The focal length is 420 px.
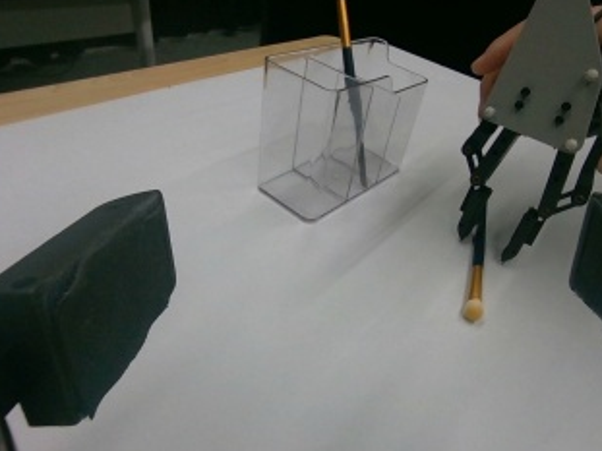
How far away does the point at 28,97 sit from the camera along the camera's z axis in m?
0.444

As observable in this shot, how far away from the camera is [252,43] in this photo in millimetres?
2647

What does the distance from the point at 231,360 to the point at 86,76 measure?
211.2cm

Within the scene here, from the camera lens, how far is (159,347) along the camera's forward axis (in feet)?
0.731

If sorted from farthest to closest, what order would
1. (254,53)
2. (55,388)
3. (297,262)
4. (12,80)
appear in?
(12,80) > (254,53) > (297,262) > (55,388)

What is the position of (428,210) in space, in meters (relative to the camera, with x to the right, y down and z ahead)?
(0.107, -0.013, 0.342)

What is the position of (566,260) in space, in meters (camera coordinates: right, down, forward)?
(0.208, 0.027, 0.309)

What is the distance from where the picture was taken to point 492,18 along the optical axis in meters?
1.062

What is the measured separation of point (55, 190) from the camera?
0.310 m

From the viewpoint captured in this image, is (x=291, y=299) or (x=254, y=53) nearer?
(x=291, y=299)

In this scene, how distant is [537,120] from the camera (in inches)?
8.60

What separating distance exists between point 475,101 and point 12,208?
517 mm

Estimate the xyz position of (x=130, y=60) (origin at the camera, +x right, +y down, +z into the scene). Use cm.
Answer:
(-83.0, -80.9, 214.8)

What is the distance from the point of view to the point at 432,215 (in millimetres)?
336

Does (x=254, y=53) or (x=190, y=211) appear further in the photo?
(x=254, y=53)

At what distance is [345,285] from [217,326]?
8.2cm

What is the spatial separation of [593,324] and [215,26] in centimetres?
276.3

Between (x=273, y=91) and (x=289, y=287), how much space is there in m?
0.127

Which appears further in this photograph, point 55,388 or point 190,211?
point 190,211

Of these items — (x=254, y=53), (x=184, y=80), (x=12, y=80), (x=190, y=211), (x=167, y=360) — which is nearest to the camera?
(x=167, y=360)

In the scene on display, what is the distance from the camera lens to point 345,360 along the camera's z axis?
0.225 metres

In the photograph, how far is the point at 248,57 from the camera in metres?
0.618
